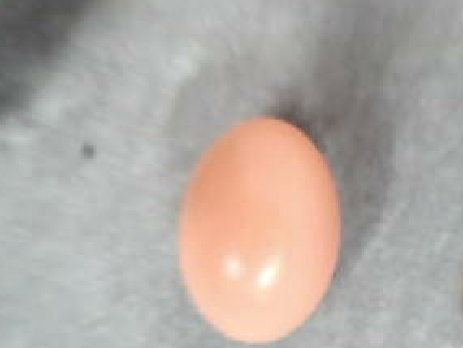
> Set the gripper width for the egg: how wide is it, in mm?
42 mm
> Estimate the camera's range to the egg. Use mm.
182 mm
